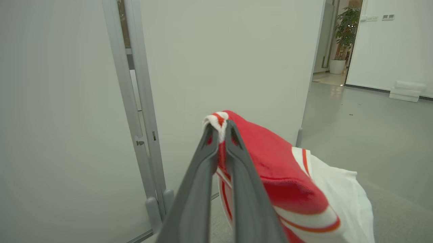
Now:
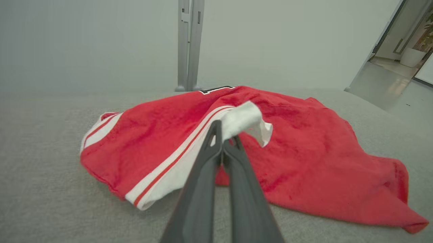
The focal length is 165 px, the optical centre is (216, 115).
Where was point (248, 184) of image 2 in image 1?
on the gripper
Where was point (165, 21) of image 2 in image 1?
[122, 151]
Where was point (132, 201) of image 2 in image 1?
out of view
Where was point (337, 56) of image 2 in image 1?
[282, 111]
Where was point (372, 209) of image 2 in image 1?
out of view
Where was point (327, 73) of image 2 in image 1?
[280, 125]
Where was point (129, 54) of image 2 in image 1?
[89, 193]
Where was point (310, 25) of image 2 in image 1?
[253, 101]
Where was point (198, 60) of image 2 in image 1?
[163, 167]
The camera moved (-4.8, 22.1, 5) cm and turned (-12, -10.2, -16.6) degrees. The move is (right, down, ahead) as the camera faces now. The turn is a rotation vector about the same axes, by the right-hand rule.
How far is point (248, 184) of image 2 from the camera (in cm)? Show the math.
In image 1: it moves with the camera, so can't triangulate
Estimated depth: about 6.4 cm
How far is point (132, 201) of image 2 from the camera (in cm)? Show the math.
In image 1: out of view, so can't triangulate
Estimated depth: about 12.7 cm
